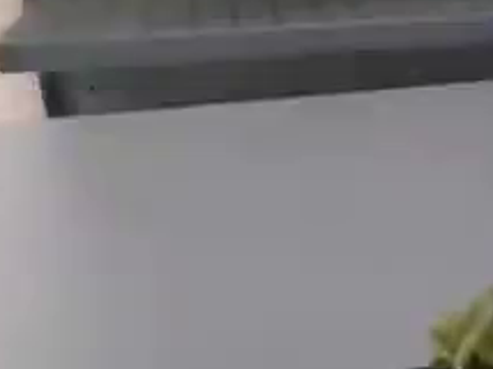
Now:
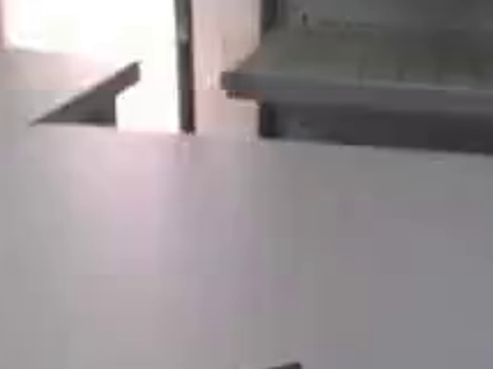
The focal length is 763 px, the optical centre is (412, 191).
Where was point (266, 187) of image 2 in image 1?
[53, 173]
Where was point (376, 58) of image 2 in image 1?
[161, 7]
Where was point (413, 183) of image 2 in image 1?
[222, 140]
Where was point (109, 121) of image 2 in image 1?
out of view
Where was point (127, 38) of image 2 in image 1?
out of view
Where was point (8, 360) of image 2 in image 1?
out of view
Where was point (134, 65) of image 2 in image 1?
out of view
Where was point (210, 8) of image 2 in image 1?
out of view
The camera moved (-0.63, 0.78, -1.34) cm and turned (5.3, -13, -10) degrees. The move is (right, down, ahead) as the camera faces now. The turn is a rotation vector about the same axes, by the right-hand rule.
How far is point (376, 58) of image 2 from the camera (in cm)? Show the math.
Match in image 1: (161, 7)
Lens distortion: small
Without the rotation = (161, 7) rotated by (-5.3, 13, 10) degrees = (372, 63)
Shift in y = 63 - 58 = 5 px, too small to triangulate
Depth ≈ 115.9 cm
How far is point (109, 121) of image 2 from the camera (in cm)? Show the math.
Match in image 1: out of view, so can't triangulate
Depth ≈ 74.9 cm
